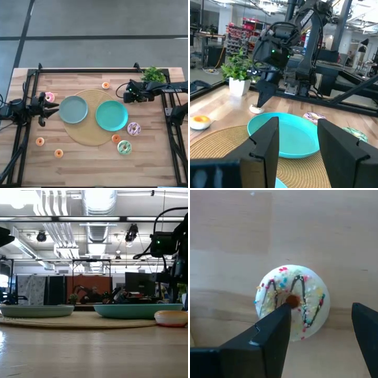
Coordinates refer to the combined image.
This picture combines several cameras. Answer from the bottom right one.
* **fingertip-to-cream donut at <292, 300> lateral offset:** left: 21 mm
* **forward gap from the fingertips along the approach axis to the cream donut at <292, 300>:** 7 mm
